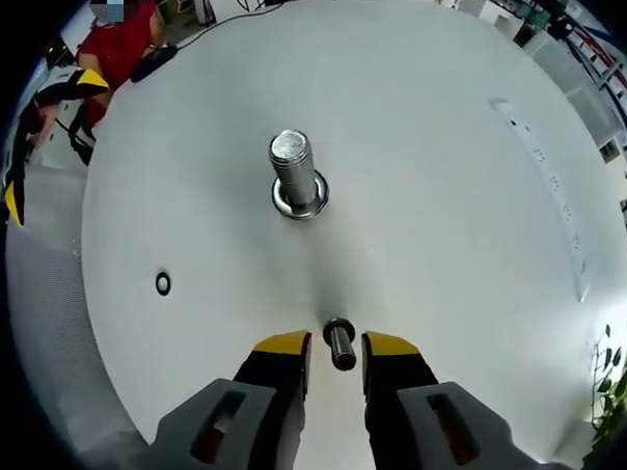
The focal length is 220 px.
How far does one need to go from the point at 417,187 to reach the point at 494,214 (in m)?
0.080

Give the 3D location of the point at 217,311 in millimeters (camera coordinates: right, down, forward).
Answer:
(-70, 55, 142)

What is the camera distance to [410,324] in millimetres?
132

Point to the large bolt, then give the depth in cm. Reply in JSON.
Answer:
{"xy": [294, 173], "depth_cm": 9.9}

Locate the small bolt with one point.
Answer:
[341, 344]

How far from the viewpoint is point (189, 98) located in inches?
7.82

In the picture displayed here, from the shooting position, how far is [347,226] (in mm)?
149

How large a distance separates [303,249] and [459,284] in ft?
0.387

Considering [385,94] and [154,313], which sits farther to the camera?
[385,94]

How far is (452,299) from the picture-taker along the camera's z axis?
13.3cm

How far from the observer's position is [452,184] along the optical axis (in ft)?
0.500

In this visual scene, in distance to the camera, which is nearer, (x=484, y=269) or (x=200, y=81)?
(x=484, y=269)

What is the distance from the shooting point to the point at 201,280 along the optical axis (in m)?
0.148

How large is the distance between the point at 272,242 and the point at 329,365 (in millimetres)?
94

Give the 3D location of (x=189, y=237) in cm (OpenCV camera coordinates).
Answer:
(-9.9, 0.1, 15.6)

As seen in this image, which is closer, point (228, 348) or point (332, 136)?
point (228, 348)

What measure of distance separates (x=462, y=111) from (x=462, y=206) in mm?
122

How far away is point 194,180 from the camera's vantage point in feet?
0.550

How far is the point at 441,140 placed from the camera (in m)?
0.162
